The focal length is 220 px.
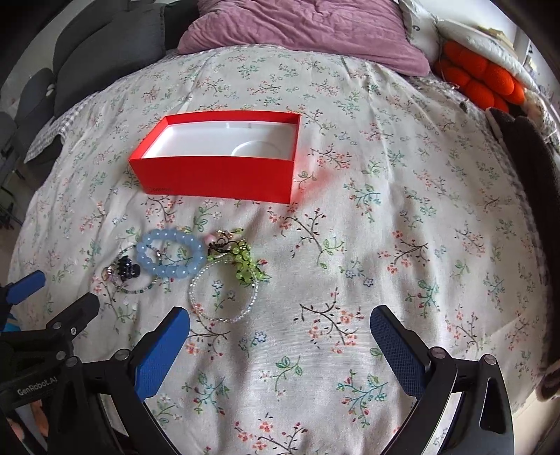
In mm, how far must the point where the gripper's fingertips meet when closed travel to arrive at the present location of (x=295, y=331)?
45

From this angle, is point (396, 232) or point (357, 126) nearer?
point (396, 232)

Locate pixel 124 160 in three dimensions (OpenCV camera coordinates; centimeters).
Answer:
(-23.8, -13.0, 24.7)

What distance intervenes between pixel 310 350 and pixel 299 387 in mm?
33

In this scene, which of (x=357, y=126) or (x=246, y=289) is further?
(x=357, y=126)

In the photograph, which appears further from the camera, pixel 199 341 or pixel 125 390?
pixel 199 341

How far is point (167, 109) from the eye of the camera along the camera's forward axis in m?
0.300

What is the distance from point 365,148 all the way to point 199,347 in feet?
1.001

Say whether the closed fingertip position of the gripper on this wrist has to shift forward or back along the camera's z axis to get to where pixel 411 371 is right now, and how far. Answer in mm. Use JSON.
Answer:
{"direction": "back", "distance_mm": 68}

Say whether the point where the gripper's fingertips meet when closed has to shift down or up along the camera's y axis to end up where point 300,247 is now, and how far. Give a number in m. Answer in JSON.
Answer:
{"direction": "up", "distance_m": 0.035}

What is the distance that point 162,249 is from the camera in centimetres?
19.8

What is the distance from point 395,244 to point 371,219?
3.7cm

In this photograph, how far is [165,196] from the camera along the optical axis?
22.5 centimetres

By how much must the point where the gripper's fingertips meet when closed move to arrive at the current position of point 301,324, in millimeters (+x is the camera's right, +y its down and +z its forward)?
(15, 26, 34)

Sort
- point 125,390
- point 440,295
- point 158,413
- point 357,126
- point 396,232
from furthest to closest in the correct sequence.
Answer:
1. point 357,126
2. point 396,232
3. point 440,295
4. point 158,413
5. point 125,390

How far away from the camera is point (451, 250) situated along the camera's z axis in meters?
0.191

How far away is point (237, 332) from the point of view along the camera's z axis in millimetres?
162

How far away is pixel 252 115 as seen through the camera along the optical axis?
220mm

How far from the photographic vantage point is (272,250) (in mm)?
196

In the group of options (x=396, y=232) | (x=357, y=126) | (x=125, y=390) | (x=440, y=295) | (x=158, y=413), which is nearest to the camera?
(x=125, y=390)

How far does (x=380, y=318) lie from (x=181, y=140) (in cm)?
26.2

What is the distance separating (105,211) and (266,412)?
290 mm

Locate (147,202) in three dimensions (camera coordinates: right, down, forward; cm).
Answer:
(-15.9, -5.3, 22.0)

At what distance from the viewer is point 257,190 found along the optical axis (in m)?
0.207

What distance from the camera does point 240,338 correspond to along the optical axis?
0.159 m

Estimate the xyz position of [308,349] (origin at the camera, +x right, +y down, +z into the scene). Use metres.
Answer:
(0.021, 0.080, 0.154)

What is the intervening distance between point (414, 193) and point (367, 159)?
0.076m
